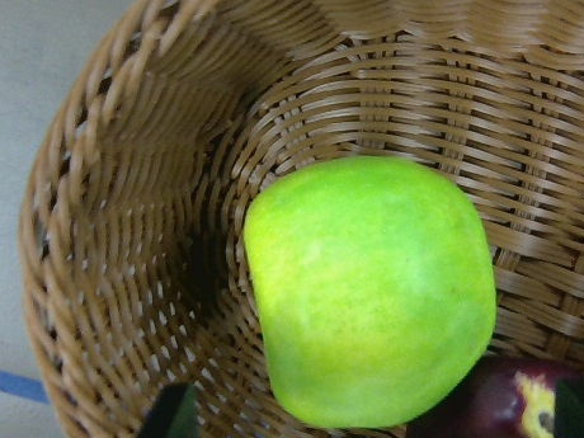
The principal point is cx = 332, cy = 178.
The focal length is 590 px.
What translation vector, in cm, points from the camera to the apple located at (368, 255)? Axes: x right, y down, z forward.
[1.0, 2.2, 16.4]
